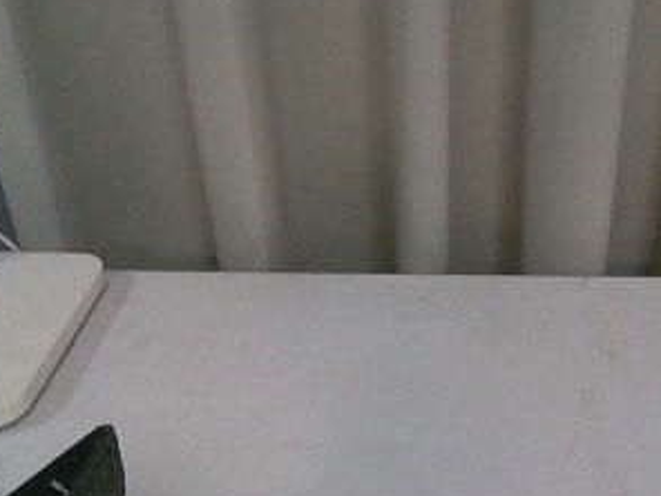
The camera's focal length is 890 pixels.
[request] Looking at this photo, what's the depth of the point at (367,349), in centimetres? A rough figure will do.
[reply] Around 52 centimetres.
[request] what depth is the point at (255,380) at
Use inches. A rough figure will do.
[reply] Around 20 inches.
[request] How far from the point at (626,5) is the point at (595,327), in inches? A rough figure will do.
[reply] Around 8 inches.
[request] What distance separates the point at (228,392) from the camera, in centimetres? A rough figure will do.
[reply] Around 50 centimetres.
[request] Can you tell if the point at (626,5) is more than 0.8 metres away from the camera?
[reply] No.
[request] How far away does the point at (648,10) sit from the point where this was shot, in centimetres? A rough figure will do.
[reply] Around 54 centimetres.
